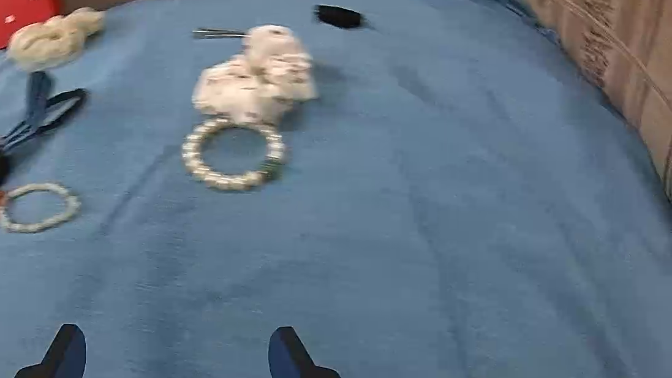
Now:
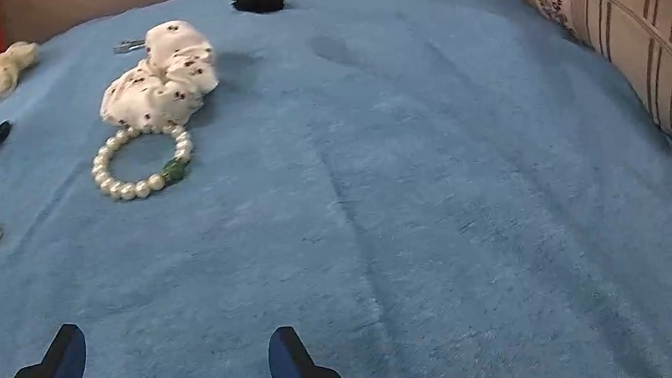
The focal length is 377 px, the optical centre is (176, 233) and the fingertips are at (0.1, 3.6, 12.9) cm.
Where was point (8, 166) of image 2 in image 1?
[83, 136]
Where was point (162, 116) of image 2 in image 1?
[262, 116]
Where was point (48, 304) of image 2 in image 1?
[140, 285]
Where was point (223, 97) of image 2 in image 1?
[314, 107]
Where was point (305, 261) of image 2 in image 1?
[389, 276]
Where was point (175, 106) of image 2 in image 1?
[274, 109]
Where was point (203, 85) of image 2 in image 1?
[301, 94]
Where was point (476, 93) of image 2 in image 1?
[525, 144]
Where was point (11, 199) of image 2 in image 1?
[90, 170]
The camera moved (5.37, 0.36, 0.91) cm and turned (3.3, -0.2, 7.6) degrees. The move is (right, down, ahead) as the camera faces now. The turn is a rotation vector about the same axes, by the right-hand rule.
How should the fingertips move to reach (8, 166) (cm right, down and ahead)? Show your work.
Same point in image 1: (83, 136)
Lens distortion: too large to triangulate
Depth ≈ 27.9 cm
Right of the camera ≈ -13.5 cm
Down from the camera ≈ -5.4 cm
Offset = (right, down, depth) - fingertips = (-13.5, -5.4, 27.9) - (0.1, 3.6, 12.9) = (-13.6, -9.0, 15.0) cm
Between the fingers? no
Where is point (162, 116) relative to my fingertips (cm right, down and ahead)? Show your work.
Same point in image 1: (262, 116)
Lens distortion: small
With the camera's turn undone = (262, 116) rotated by (-3.3, 0.2, -7.6) degrees = (247, 129)
Parallax in x = 247 - 162 = 85 px
Pixels from centre = 247 - 176 = 71 px
Depth = (focal length * move right - pixels from centre * move ahead) / parallax = (377 * 5.37 - 71 * 0.91) / 85 = (2024.49 - 64.61) / 85 = 1959.88 / 85 = 23.1 cm
Right of the camera ≈ -0.9 cm
Down from the camera ≈ -7.5 cm
Offset = (right, down, depth) - fingertips = (-0.9, -7.5, 23.1) - (0.1, 3.6, 12.9) = (-1.0, -11.1, 10.2) cm
Between the fingers? no
